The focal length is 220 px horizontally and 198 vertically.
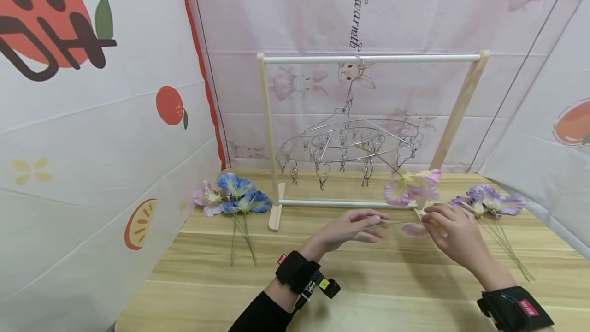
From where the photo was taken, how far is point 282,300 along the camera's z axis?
34.8 centimetres

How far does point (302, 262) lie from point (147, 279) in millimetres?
365

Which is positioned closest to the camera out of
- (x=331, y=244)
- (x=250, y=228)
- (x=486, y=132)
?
(x=331, y=244)

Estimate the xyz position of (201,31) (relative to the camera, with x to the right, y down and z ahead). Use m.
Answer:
(-0.274, -0.423, 0.625)

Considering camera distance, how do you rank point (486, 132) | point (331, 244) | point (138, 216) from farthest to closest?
point (486, 132) → point (138, 216) → point (331, 244)

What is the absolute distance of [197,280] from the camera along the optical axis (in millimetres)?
477

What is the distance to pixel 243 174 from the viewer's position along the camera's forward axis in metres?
0.902

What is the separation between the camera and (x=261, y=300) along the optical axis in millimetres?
356

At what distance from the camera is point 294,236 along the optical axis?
58.4 cm

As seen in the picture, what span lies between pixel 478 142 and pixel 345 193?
507 millimetres

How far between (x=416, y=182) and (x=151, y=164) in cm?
59.5

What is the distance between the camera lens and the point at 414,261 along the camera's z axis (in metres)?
0.505

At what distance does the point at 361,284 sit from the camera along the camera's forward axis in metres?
0.465

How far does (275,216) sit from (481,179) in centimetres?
75.6

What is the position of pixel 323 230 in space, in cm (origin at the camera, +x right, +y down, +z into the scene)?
(4.4, 12.5, 39.0)

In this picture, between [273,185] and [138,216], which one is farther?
[273,185]

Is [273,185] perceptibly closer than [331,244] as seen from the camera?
No

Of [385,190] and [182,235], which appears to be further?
[182,235]

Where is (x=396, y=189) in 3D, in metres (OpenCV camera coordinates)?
(0.226, 0.060, 0.511)

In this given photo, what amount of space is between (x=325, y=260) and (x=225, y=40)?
0.722 m

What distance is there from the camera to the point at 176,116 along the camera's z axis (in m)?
0.559

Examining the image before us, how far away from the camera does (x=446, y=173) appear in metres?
0.867

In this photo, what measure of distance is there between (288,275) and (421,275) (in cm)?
31.1
